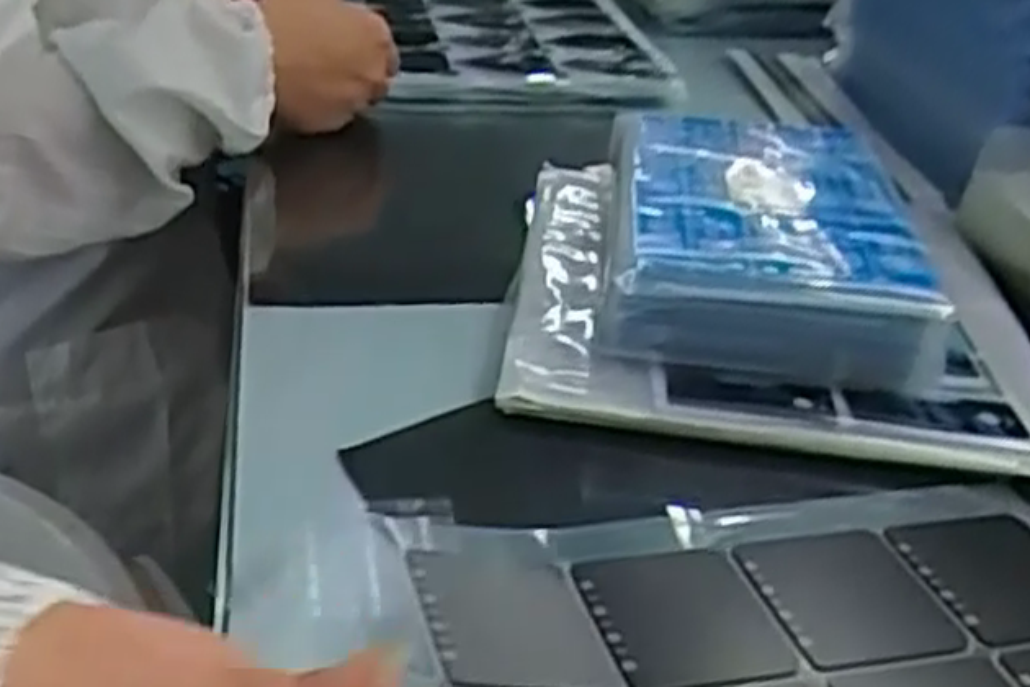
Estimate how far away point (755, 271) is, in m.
0.510
